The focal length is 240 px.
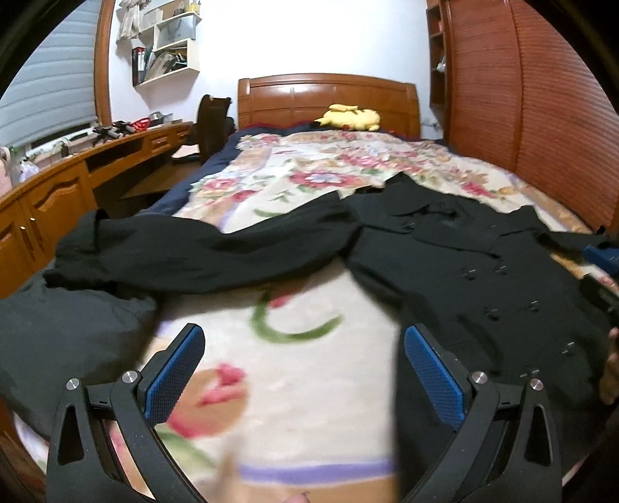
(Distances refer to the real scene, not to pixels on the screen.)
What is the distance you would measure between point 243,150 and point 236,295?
3.551 feet

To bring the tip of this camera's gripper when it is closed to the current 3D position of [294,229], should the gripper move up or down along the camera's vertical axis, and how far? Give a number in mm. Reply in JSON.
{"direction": "up", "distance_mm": 75}

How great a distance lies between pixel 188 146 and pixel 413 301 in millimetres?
1659

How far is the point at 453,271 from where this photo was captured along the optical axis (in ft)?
0.912

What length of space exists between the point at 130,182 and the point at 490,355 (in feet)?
5.077

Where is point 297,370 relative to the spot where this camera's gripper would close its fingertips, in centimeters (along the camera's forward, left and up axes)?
(6.0, 0.5, -5.9)

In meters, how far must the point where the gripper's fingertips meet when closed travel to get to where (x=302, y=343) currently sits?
0.097

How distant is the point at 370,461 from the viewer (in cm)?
11.2

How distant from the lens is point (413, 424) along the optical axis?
0.131 metres

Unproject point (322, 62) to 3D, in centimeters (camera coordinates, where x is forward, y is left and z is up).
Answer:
(136.9, -14.9, 152.9)

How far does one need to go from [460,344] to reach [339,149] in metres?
1.066

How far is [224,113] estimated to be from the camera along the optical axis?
1196 mm

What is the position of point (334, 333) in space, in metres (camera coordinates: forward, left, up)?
(0.227, -0.030, -0.071)

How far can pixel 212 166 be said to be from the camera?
2.901 feet

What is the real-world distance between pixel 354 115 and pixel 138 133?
1.374m

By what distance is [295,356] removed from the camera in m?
0.204

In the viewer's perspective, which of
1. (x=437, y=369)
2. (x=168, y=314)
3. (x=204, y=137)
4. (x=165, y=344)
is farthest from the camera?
(x=204, y=137)

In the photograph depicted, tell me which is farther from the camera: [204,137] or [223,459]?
[204,137]

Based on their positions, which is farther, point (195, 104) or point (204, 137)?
point (195, 104)

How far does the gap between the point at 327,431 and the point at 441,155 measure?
4.439ft

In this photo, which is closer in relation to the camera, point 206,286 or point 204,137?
point 206,286

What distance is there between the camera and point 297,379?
18.2 cm

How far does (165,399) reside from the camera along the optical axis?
6.5cm

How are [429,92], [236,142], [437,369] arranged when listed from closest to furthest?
1. [437,369]
2. [236,142]
3. [429,92]

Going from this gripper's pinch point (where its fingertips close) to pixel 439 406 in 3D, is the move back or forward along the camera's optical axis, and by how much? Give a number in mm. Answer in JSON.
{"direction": "back", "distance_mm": 64}

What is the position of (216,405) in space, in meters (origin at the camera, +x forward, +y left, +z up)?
(0.155, 0.068, -0.113)

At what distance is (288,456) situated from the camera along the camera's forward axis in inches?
4.68
